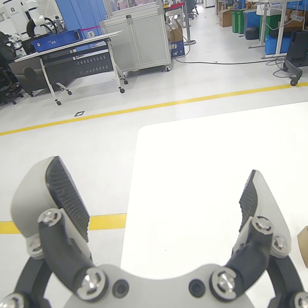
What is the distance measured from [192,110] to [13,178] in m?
1.894

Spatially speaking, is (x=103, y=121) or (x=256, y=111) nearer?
(x=256, y=111)

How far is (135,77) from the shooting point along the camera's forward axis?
307.8 centimetres

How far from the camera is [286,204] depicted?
0.275m

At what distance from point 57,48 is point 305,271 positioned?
119.77 inches

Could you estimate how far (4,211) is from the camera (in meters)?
1.432

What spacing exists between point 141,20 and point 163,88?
3.626ft

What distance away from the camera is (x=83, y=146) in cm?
187.1

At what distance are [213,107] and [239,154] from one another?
165.9 cm

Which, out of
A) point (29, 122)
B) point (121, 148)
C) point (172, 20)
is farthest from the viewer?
point (172, 20)

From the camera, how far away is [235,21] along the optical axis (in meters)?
4.381

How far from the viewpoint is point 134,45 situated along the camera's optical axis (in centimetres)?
287.3

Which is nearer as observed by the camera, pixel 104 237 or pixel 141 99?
pixel 104 237

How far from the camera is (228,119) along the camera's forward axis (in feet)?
1.550

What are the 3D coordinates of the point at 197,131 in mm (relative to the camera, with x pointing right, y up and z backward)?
(111, 58, -461)

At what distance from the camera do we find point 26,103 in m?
3.344

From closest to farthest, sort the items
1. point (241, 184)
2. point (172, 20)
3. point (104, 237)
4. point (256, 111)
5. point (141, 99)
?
point (241, 184) < point (256, 111) < point (104, 237) < point (141, 99) < point (172, 20)

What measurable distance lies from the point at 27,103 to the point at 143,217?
3.940m

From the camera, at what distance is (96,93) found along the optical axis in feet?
9.522

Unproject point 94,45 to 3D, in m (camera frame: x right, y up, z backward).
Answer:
(-0.833, 1.525, -2.619)

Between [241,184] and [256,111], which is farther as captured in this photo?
[256,111]

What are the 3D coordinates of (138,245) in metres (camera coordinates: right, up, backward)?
(-0.025, -0.147, -0.284)

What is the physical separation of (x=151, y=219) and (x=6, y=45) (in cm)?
448.2
